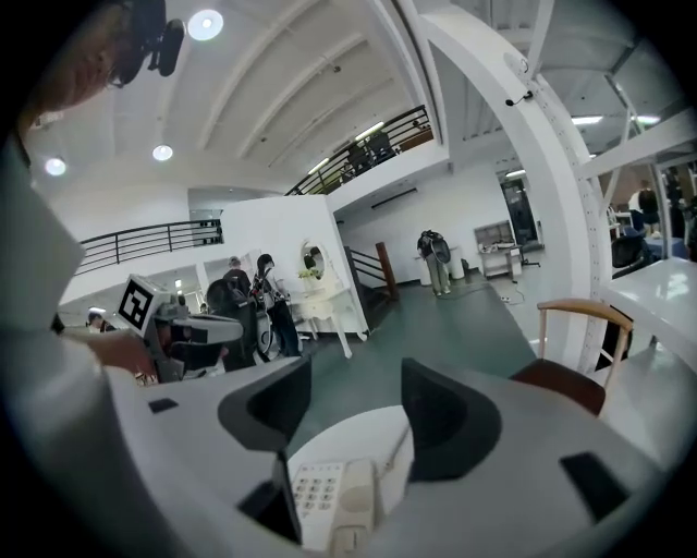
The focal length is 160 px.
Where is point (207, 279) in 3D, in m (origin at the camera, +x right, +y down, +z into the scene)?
(-4.146, 0.075, 3.616)

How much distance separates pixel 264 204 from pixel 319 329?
2.417 meters

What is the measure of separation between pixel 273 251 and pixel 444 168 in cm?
421.8

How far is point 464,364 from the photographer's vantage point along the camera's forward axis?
1.123m

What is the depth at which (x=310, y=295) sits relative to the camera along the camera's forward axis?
7.474ft

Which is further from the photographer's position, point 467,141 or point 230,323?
point 467,141

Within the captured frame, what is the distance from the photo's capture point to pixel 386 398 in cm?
107.9

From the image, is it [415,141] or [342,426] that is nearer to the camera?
[342,426]

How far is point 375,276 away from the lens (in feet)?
12.225

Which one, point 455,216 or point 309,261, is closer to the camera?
point 309,261

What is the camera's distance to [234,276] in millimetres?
1028

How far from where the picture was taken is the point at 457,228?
3.545 meters

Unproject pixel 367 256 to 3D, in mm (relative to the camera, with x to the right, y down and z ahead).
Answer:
(263, -463, 3696)

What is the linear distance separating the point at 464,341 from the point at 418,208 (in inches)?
136.48

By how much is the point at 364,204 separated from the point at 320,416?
4.292 metres

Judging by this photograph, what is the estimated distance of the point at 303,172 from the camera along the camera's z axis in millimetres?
6686

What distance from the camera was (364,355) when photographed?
1.765 metres
